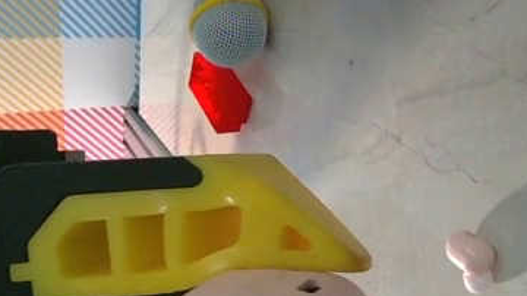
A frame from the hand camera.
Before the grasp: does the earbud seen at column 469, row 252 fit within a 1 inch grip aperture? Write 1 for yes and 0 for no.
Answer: 1
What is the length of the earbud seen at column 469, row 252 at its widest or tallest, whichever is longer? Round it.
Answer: 1 inch
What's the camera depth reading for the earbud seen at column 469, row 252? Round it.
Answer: 10 inches
